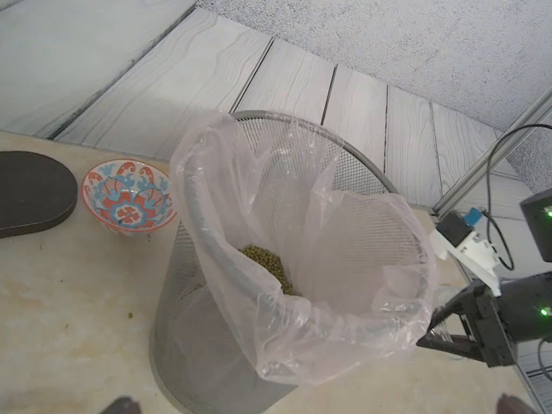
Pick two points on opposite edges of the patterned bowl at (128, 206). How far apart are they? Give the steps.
Actual span ≈ 10.7 cm
Edge pixels: (118, 158), (134, 235)
Apparent span = sqrt((134 - 118)^2 + (235 - 158)^2) = 79 px
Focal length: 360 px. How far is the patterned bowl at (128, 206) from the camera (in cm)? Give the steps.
Depth = focal length * actual span / apparent span = 360 * 10.7 / 79 = 48.8 cm
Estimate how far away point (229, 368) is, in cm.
32.4
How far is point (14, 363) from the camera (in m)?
0.36
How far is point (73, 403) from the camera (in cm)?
36.7
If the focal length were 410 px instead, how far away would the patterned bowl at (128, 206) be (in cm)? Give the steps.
Depth = focal length * actual span / apparent span = 410 * 10.7 / 79 = 55.5 cm
